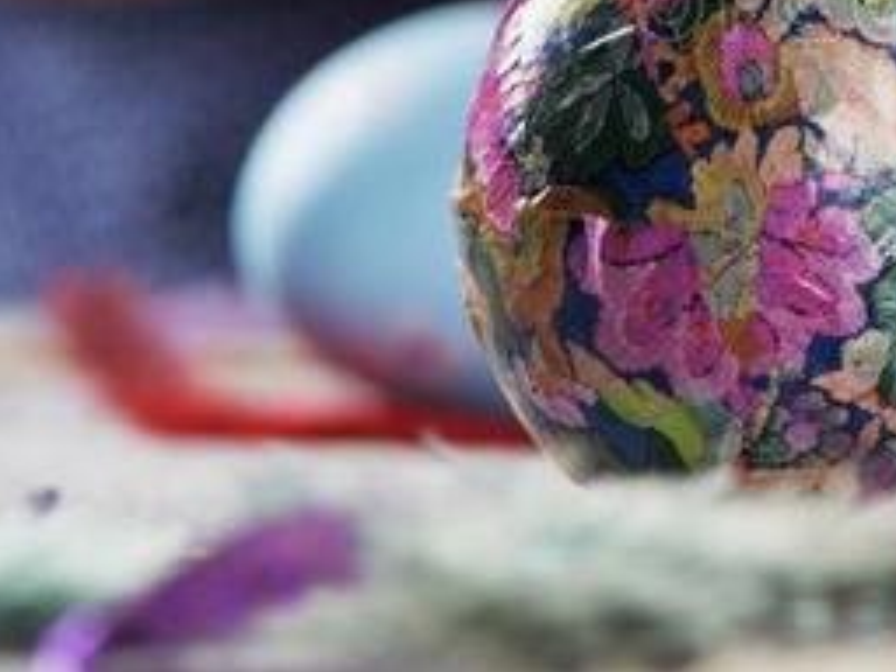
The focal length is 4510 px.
1. Of the two, the floral patterned egg at (740,176) and the blue speckled egg at (372,208), which one is farther back?
the blue speckled egg
